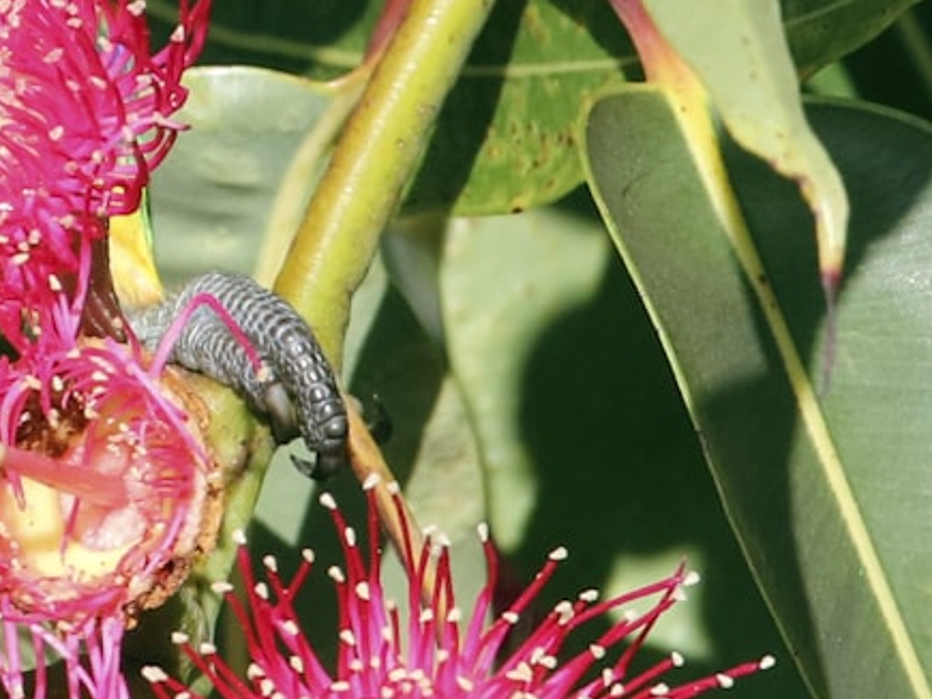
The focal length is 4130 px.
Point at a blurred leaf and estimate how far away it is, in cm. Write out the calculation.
Pixel: (515, 58)
Opposite edges: (155, 13), (920, 1)
Size in the image = √((920 − 155)² + (13 − 1)²) = 765 px
Real size ≈ 8.9 cm
Depth = focal length × real size / size in the image = 4130 × 8.9 / 765 = 48.0 cm
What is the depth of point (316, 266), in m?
0.437
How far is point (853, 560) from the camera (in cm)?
43.5
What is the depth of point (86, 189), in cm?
43.7
